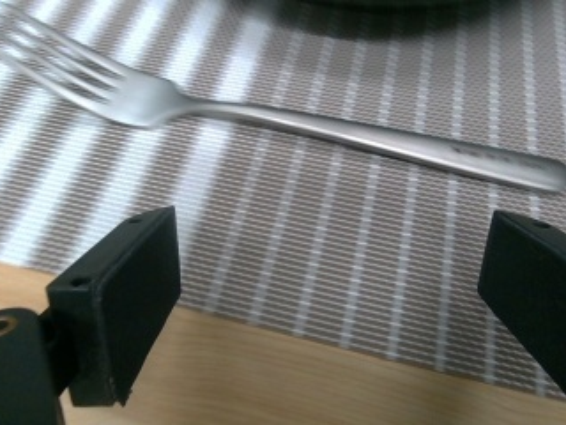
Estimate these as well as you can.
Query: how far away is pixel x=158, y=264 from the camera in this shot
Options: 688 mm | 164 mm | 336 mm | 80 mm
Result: 80 mm
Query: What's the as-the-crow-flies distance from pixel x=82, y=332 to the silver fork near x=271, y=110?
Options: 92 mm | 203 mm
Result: 92 mm
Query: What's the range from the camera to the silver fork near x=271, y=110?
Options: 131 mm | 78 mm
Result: 131 mm
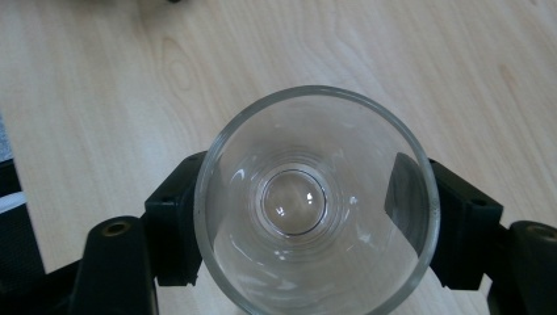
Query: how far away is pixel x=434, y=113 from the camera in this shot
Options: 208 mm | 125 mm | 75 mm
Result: 208 mm
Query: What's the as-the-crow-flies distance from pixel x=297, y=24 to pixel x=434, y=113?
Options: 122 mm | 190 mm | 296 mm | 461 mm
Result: 122 mm
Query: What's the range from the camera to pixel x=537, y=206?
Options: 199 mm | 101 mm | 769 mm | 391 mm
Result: 199 mm
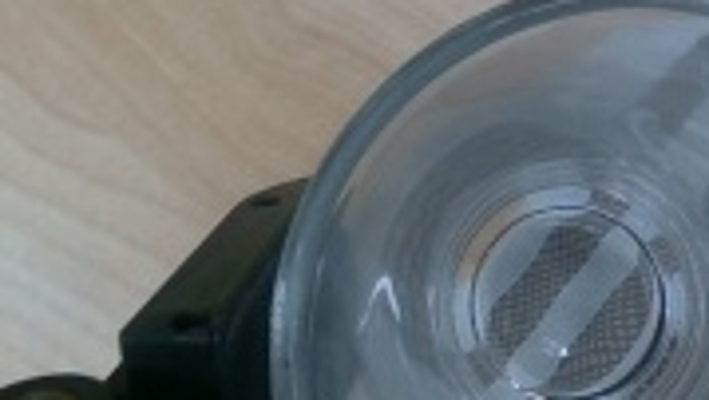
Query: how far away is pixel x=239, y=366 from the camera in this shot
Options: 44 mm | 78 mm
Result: 78 mm
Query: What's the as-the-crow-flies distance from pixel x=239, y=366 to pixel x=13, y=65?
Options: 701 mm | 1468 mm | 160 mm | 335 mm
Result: 160 mm
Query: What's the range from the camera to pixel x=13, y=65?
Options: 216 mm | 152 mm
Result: 216 mm
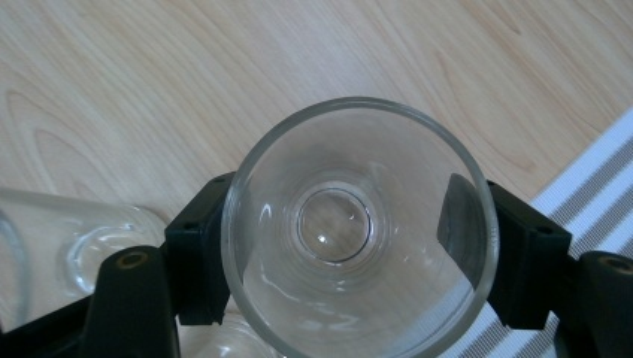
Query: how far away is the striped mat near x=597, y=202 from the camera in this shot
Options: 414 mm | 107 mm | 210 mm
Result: 210 mm
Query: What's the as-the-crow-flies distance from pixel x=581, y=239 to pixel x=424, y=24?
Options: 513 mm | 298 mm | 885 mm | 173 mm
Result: 173 mm
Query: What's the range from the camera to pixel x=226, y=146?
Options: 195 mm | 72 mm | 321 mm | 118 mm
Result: 195 mm
